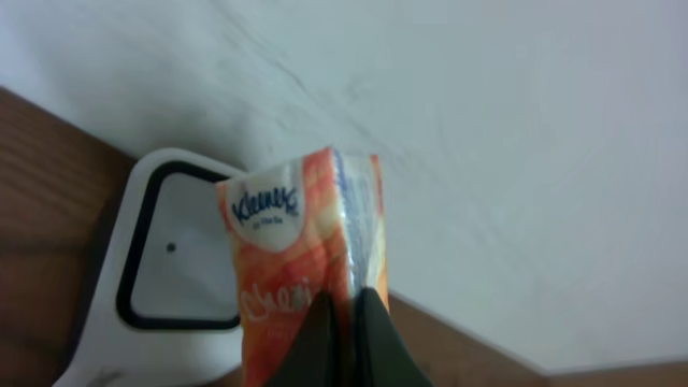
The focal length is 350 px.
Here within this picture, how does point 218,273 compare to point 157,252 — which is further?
point 218,273

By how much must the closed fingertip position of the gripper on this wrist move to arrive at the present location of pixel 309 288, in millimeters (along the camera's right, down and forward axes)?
(-8, -9, 0)

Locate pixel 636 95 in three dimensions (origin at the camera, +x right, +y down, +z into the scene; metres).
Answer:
(0.178, -0.058, 0.208)

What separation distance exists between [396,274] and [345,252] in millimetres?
336

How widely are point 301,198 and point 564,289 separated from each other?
0.43 m

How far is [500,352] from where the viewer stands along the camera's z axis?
23.45 inches

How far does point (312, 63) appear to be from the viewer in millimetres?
208

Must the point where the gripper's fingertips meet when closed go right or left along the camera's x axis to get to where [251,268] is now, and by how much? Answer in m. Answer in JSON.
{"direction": "left", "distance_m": 0.027}

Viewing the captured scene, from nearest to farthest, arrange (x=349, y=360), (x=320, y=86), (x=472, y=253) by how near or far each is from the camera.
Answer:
(x=349, y=360) < (x=320, y=86) < (x=472, y=253)

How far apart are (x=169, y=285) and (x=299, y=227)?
0.396ft

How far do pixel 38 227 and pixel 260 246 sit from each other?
19.1cm

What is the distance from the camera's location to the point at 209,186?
203 mm

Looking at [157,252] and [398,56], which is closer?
[157,252]

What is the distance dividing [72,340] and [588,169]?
338mm

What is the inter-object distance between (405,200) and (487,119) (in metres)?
0.10

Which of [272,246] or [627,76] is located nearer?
[272,246]

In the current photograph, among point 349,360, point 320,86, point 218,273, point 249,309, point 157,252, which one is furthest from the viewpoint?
point 320,86

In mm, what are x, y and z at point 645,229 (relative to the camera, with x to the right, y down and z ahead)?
(272, 34, 308)

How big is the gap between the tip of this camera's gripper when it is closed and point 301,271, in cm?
1.7

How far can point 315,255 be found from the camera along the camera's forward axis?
3.66 inches

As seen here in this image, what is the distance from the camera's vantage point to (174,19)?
192mm

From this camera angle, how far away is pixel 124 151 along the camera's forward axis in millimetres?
269

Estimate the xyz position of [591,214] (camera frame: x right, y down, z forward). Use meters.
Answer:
(0.216, 0.019, 0.297)

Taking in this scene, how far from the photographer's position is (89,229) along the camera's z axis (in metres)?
0.23

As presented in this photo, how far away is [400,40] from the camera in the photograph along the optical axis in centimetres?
19.3

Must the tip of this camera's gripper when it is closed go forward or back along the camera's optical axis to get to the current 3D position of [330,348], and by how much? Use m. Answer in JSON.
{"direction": "back", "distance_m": 0.025}

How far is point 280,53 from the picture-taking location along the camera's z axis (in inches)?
8.02
